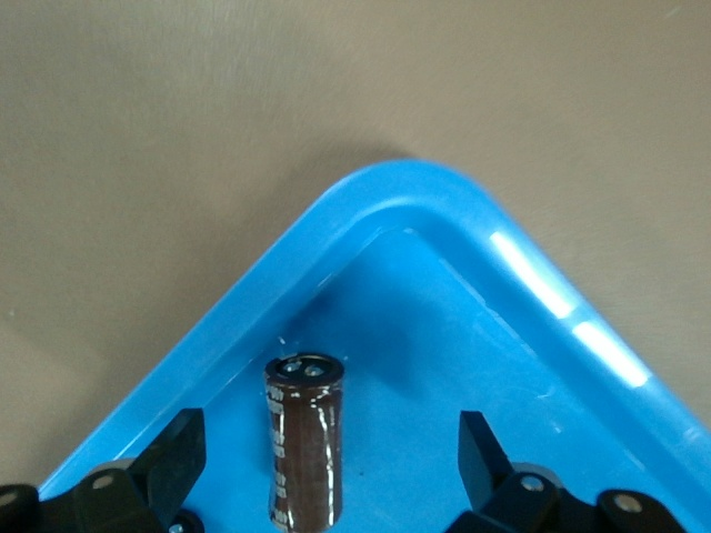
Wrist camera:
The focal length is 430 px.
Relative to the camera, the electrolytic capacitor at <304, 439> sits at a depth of 14.4 cm.
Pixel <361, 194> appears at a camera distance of 12.8 cm.
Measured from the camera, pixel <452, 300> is 16.5 cm away.
